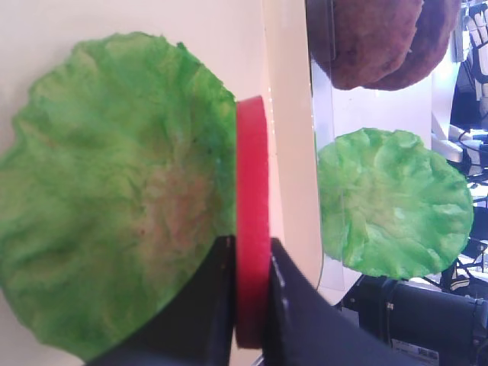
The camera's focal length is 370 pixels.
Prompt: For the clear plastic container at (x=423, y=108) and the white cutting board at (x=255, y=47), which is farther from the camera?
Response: the clear plastic container

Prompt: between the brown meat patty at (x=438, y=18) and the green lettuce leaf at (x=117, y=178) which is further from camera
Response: the brown meat patty

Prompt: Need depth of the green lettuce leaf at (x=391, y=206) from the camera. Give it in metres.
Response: approx. 0.275 meters

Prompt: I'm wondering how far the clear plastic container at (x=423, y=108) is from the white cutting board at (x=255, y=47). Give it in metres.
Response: approx. 0.435 meters

